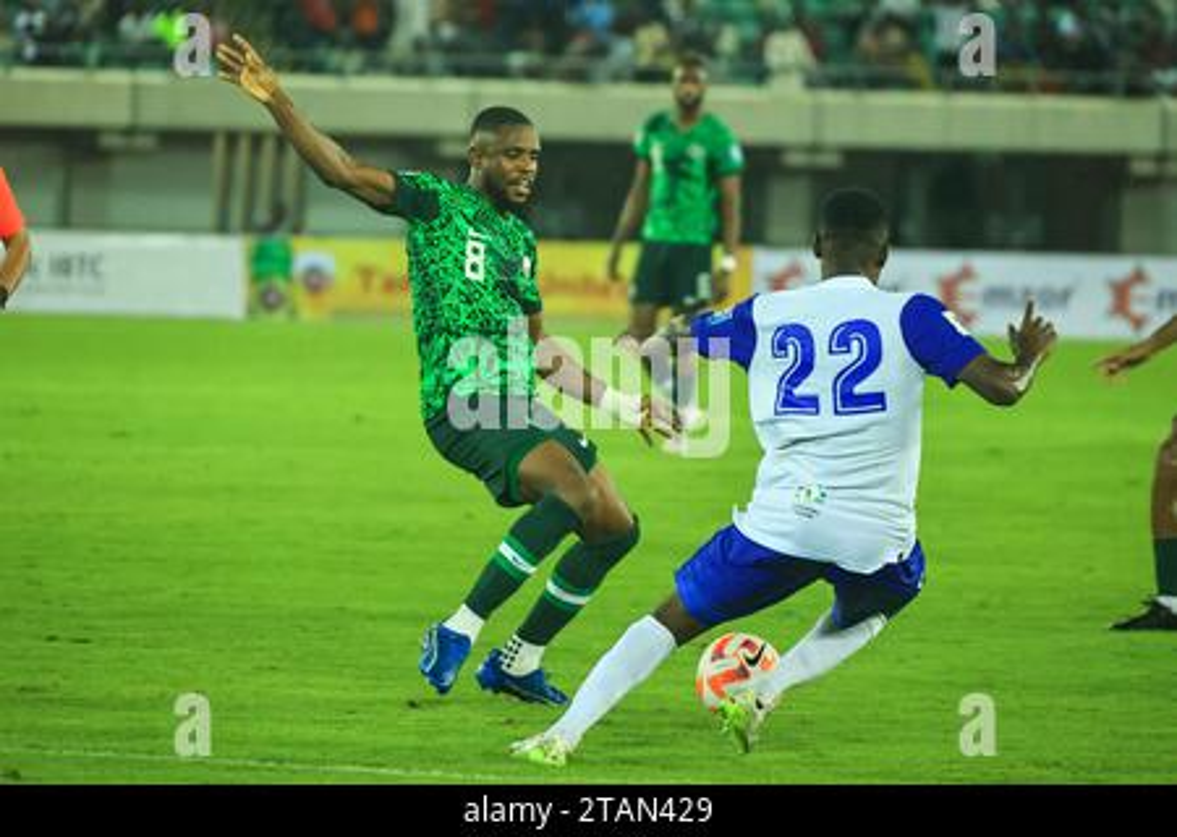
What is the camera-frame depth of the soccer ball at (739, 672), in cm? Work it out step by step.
Edge pixels: (697, 696), (773, 646)
True size across the line of sight ≈ 32.8 cm
Size in the image = √((773 − 697)² + (696 − 646)²) = 91 px
Focal length ≈ 2580 px
Depth = focal length × true size ÷ size in the image = 2580 × 32.8 ÷ 91 = 929.9 cm
